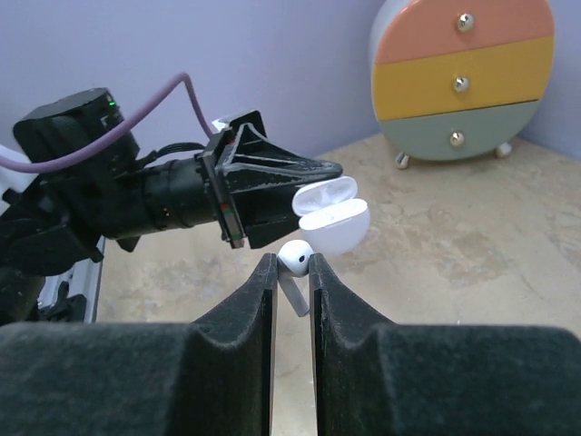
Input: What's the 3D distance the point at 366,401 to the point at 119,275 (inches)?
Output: 22.0
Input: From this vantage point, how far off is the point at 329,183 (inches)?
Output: 9.6
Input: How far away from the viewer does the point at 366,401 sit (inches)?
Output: 1.7
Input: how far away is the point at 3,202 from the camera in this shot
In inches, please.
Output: 10.3
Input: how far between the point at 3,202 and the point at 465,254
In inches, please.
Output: 17.7
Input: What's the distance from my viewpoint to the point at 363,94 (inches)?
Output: 27.0
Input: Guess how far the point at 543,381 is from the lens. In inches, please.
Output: 1.2
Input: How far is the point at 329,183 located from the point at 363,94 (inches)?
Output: 19.9
